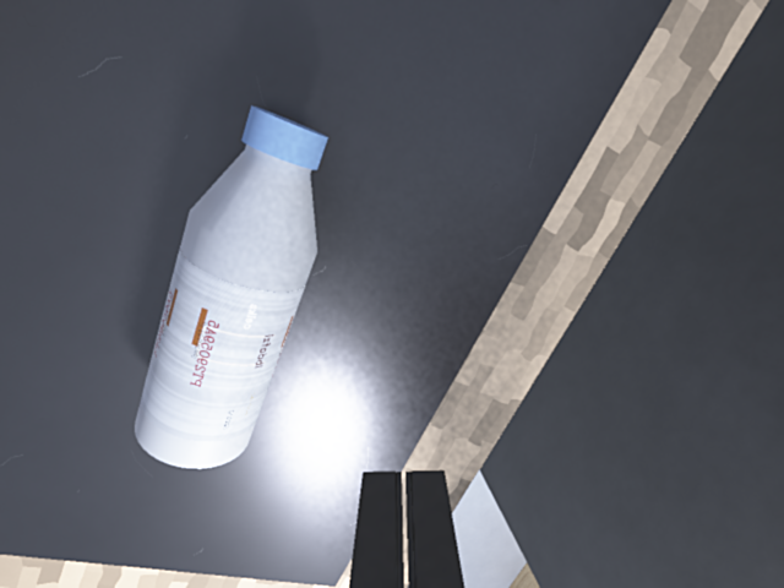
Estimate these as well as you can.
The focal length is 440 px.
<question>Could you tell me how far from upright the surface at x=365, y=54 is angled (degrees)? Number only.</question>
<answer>90</answer>
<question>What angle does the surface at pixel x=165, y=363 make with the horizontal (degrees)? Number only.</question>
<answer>46</answer>
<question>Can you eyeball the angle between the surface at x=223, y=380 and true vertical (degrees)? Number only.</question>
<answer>80</answer>
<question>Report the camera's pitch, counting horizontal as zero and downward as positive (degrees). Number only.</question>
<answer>64</answer>
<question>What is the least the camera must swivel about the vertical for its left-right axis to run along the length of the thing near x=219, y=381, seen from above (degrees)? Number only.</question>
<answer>67</answer>
